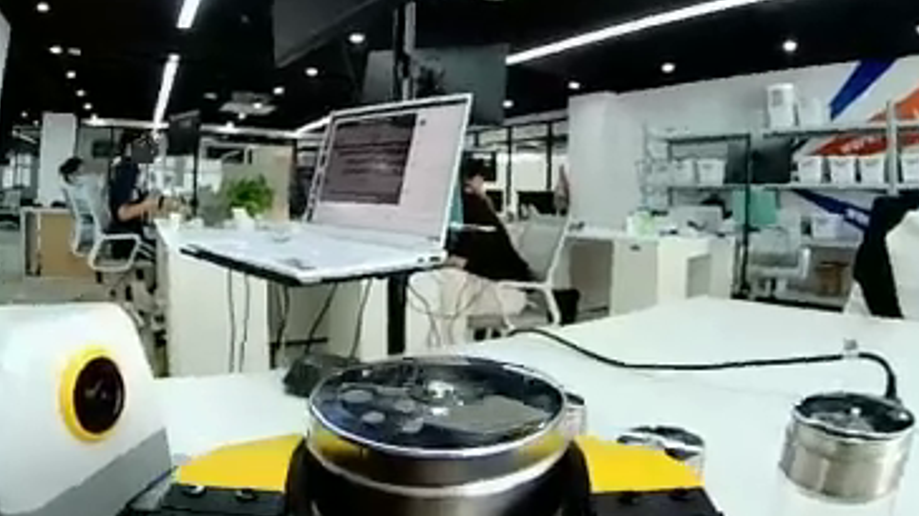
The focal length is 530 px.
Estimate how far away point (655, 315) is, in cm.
92.4
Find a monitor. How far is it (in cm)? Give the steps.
Pixel: (389, 159)
Opposite edges: (378, 230), (396, 103)
Size in pixels = sqrt((396 - 378)^2 + (230 - 103)^2) = 128 px
Real size: about 21.7 cm
Distance = focal length * real size / size in pixels = 530 * 21.7 / 128 = 89.9 cm
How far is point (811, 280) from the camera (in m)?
3.562
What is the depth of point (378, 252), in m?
0.737
